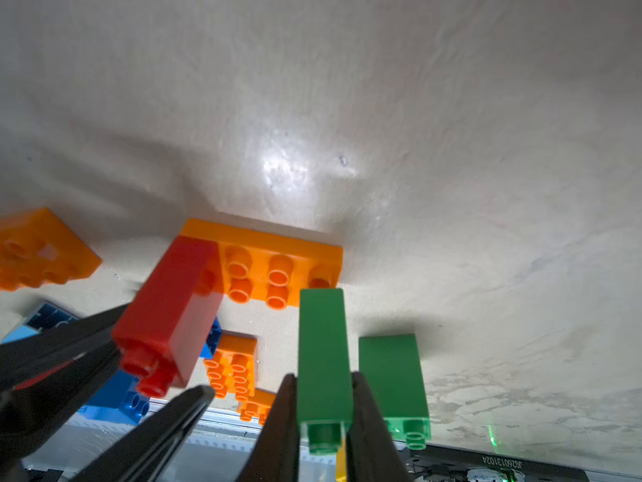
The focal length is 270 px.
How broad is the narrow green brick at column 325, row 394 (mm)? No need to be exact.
15
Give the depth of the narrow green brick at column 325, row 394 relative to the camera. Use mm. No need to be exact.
73
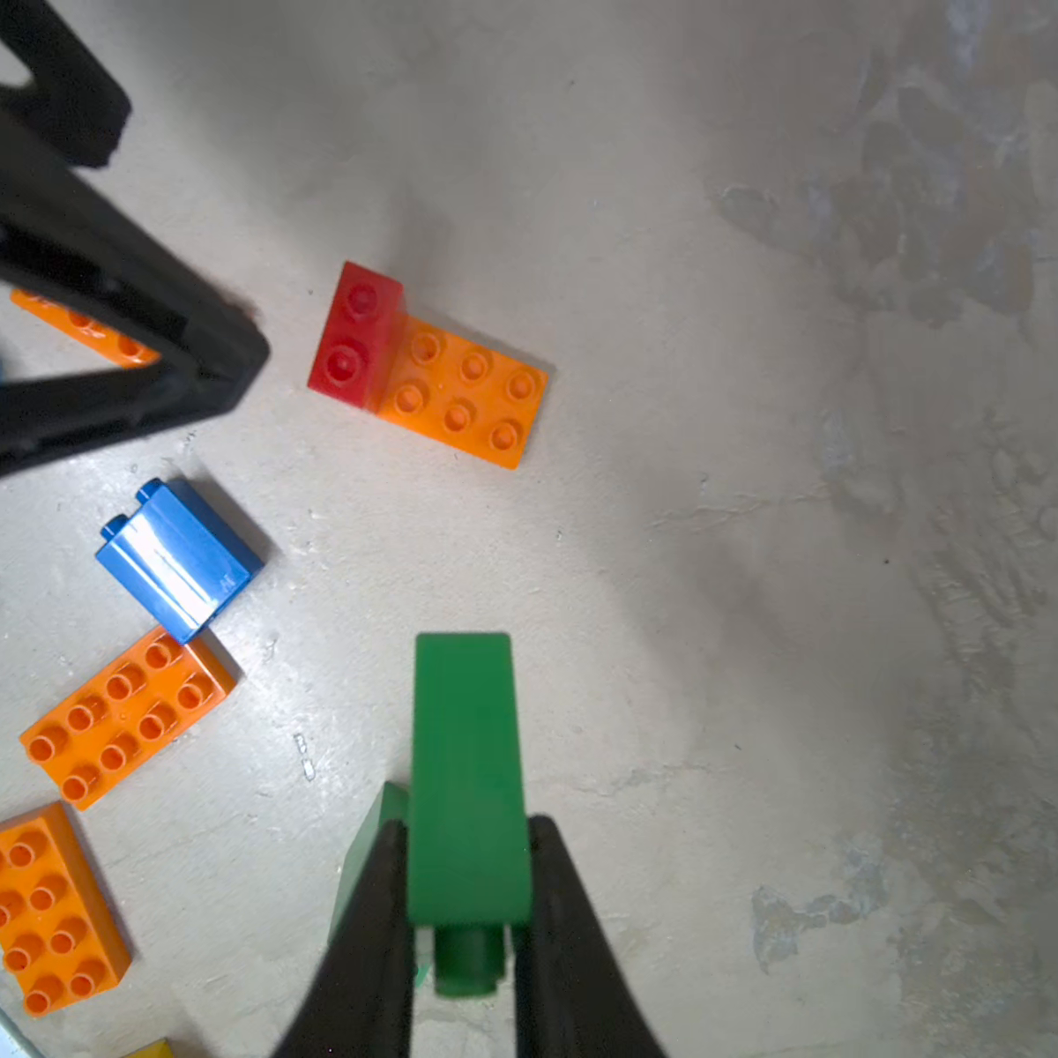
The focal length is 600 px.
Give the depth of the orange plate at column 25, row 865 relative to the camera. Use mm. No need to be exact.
198
